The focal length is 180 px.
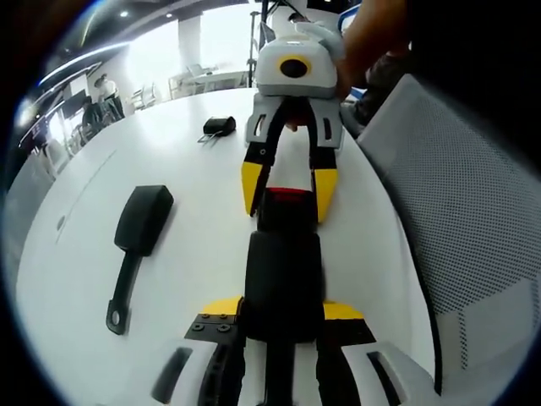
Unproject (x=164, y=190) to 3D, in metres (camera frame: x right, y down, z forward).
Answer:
(-0.119, -0.026, 0.158)

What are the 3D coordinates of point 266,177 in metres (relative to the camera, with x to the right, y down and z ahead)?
(-0.012, -0.039, 0.176)

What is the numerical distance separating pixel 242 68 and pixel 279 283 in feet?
8.182

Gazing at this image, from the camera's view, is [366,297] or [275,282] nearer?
[275,282]

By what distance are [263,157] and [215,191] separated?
0.223 ft

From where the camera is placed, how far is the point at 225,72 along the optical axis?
5.028 ft

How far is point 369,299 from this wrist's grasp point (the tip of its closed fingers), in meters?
0.072

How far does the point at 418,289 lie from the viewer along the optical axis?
0.124 meters

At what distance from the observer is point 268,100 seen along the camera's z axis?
0.542 ft

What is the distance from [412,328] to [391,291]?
45mm

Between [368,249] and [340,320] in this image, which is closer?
[340,320]

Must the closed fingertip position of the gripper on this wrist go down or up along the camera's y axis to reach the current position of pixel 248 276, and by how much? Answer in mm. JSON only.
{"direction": "up", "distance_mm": 21}

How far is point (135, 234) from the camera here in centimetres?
12.4

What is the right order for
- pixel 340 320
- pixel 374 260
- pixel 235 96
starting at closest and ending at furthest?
1. pixel 340 320
2. pixel 374 260
3. pixel 235 96

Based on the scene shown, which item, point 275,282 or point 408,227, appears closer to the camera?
point 275,282

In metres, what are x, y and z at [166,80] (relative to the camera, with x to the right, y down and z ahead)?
(-2.536, -3.059, 2.574)

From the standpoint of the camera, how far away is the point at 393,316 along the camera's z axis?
11.1cm

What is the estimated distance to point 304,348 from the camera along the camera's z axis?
10.0 centimetres

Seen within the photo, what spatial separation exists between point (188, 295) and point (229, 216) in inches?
3.31

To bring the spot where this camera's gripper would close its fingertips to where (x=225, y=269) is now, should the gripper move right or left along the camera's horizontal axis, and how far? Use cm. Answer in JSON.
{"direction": "left", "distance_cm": 4.7}

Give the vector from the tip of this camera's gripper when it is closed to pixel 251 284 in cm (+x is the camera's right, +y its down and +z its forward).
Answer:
(-2.0, -1.7, -1.3)

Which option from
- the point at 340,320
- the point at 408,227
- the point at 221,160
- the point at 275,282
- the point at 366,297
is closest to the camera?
the point at 340,320

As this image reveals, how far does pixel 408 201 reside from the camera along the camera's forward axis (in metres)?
0.183

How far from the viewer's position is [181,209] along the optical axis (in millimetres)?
172

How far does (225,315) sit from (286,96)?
7.91 inches

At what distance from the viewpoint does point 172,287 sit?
121 millimetres

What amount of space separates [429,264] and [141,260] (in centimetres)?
29.4
